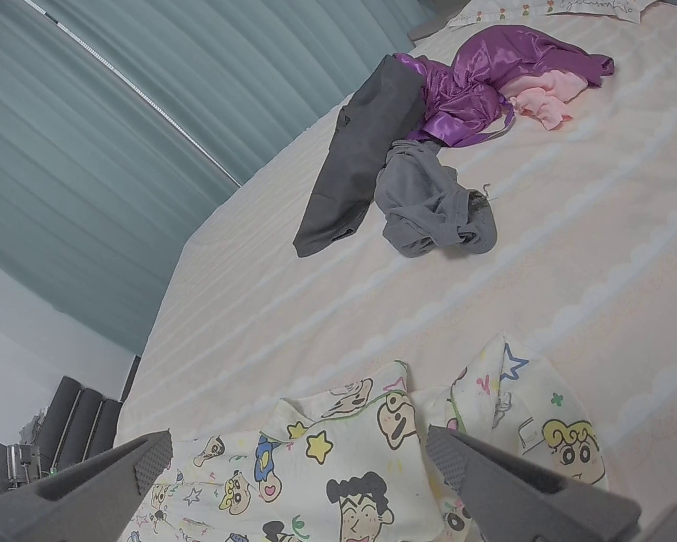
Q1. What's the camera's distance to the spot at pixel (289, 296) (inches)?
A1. 15.0 in.

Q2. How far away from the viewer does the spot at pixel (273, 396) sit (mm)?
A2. 272 mm.

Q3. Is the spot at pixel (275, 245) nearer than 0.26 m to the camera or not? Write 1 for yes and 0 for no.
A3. 0

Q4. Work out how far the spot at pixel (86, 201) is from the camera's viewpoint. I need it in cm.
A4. 117.6 cm.

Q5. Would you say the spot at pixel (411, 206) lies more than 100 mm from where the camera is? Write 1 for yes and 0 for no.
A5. 1

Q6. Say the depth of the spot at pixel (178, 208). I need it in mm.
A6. 1406 mm.

